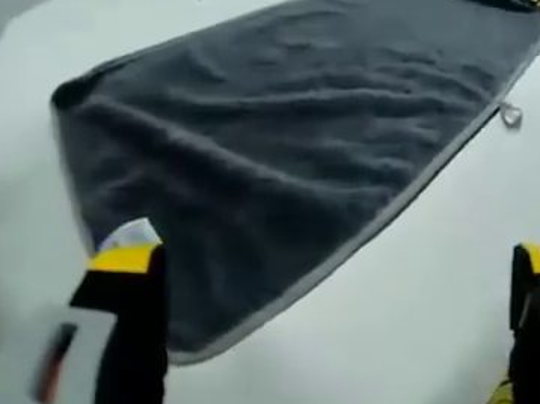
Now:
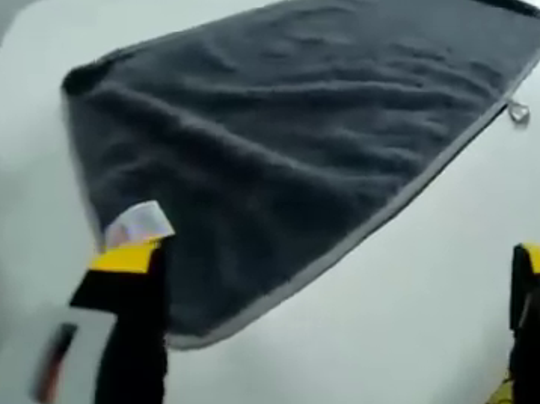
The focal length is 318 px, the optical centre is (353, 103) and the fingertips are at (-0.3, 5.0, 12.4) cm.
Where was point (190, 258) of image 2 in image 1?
[183, 270]
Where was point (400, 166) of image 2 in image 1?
[390, 176]
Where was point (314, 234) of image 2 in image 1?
[303, 248]
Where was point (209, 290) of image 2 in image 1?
[202, 305]
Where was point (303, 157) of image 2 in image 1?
[292, 170]
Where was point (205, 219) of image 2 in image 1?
[194, 232]
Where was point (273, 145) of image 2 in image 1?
[261, 158]
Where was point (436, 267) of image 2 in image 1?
[429, 276]
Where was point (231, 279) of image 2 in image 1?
[219, 294]
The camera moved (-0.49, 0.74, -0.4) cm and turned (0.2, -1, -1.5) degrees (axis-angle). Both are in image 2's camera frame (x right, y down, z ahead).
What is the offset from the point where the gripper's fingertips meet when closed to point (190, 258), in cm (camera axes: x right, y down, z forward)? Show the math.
In image 1: (183, 270)
Lens distortion: too large to triangulate
Depth: about 15.3 cm
Right of the camera: about -9.5 cm
Down from the camera: about 9.1 cm
Offset = (right, down, depth) - fingertips = (-9.5, 9.1, 15.3) - (-0.3, 5.0, 12.4) = (-9.2, 4.1, 2.9) cm
Would the fingertips close on that exact spot? no
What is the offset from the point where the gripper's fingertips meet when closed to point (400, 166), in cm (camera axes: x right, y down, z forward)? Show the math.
In image 1: (390, 176)
Lens distortion: too large to triangulate
Depth: about 22.2 cm
Right of the camera: about 3.4 cm
Down from the camera: about 4.5 cm
Offset = (right, down, depth) - fingertips = (3.4, 4.5, 22.2) - (-0.3, 5.0, 12.4) = (3.7, -0.5, 9.8) cm
Would the fingertips close on that exact spot? no
